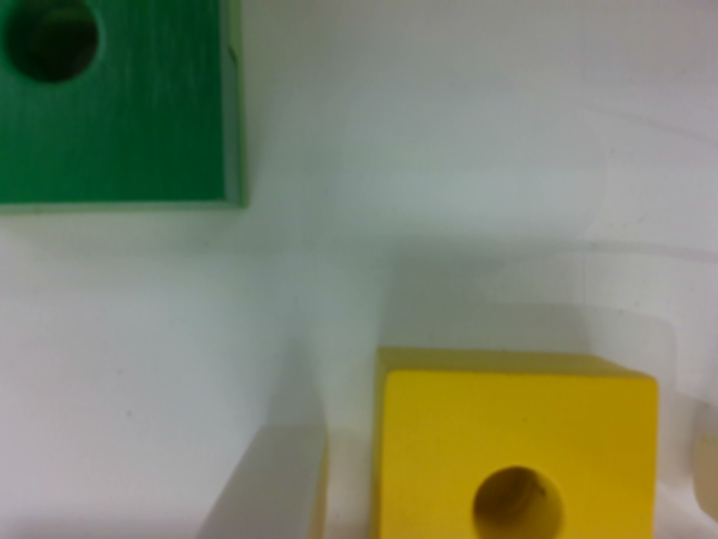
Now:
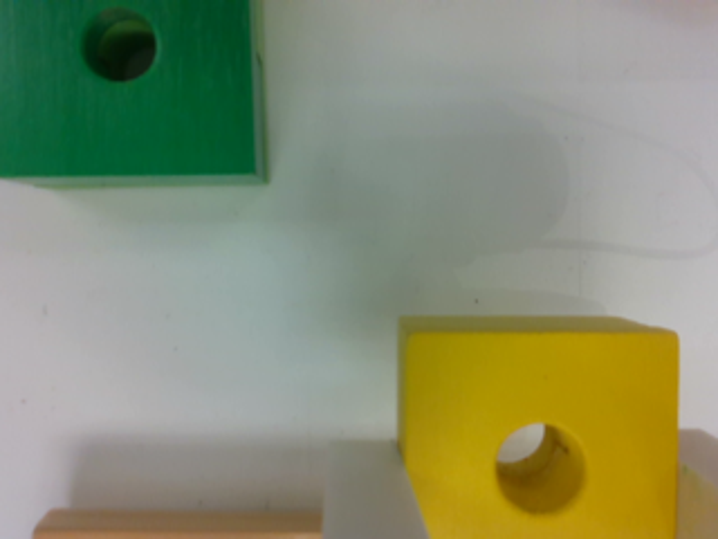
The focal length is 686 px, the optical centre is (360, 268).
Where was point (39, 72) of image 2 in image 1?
out of view
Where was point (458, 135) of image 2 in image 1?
[478, 149]
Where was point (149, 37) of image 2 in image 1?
[92, 26]
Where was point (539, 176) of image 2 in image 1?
[576, 198]
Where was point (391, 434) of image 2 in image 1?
hidden
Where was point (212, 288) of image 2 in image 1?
[176, 335]
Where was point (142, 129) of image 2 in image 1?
[80, 142]
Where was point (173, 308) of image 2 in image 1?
[130, 360]
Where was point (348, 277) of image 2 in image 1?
[344, 321]
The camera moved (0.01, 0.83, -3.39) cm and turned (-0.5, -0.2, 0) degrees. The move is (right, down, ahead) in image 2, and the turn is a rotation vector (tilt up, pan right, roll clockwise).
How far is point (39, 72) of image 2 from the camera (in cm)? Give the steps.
Match in image 1: out of view, so can't triangulate
Depth by eye ~ 15.7 cm
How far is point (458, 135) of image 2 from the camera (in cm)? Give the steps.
Match in image 1: (478, 149)
Lens distortion: small
Without the rotation = (478, 149) rotated by (0.5, 0.2, 0) degrees = (481, 143)
Parallax in x = 481 - 458 = 23 px
Pixels from centre = 481 - 360 = 121 px
Depth = (focal length * move right - pixels from centre * move ahead) / parallax = (686 * 0.01 - 121 * (-3.39)) / 23 = (6.86 - (-410.19)) / 23 = 417.05 / 23 = 18.1 cm
